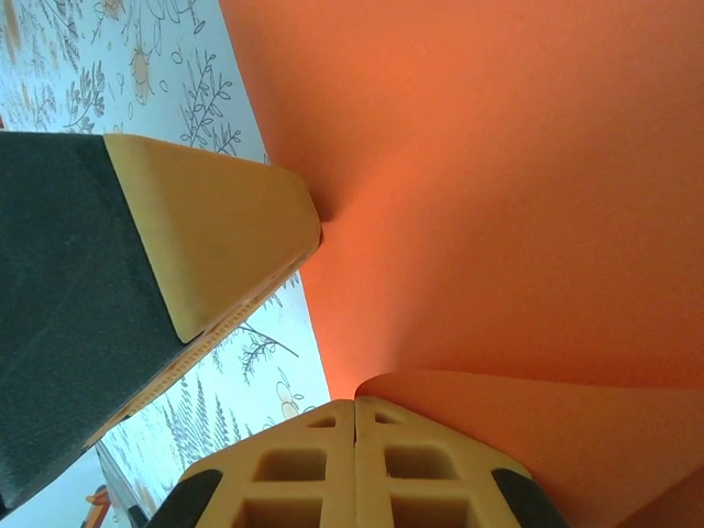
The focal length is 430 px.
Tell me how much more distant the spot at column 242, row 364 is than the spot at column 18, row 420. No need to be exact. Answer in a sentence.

From the viewpoint, the spot at column 242, row 364 is farther than the spot at column 18, row 420 by approximately 97 millimetres.

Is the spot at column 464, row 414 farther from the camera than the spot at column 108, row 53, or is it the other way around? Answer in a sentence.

Ranking the spot at column 464, row 414 and the spot at column 108, row 53 by depth, the farther comes out as the spot at column 108, row 53.

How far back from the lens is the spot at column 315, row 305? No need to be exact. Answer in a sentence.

The spot at column 315, row 305 appears at a camera distance of 112 millimetres.

